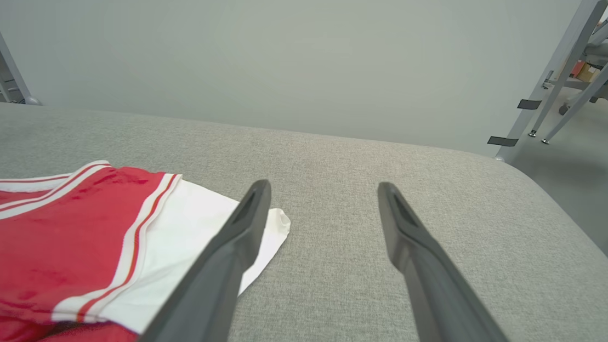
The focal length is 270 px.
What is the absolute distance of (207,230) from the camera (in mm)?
224

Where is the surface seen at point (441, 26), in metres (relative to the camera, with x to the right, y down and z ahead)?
(0.255, -0.270, 0.479)

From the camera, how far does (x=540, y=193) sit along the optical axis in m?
0.34

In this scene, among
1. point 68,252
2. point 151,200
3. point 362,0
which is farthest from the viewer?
point 362,0

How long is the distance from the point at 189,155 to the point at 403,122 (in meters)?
0.47

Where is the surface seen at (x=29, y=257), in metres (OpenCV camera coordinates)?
(-0.199, 0.063, 0.193)

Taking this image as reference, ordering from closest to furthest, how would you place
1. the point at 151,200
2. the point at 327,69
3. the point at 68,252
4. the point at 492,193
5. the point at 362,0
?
the point at 68,252 < the point at 151,200 < the point at 492,193 < the point at 362,0 < the point at 327,69

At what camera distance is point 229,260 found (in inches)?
2.90

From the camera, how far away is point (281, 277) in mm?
201

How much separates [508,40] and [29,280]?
0.72 metres

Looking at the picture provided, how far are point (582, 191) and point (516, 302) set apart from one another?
128.4 centimetres

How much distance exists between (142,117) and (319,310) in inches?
15.03

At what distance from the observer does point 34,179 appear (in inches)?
10.23

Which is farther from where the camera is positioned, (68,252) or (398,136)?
(398,136)

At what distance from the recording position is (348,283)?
0.20 meters

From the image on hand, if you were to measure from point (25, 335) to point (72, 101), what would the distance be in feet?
2.48

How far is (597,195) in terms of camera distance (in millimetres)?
1007

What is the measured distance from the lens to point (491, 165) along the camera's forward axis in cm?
38.5

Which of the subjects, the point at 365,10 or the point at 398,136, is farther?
the point at 398,136

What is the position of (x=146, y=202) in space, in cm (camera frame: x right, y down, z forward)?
(-13.8, 2.8, 23.8)

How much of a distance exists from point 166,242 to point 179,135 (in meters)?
0.19

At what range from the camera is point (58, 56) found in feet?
2.01

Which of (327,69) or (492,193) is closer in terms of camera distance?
(492,193)
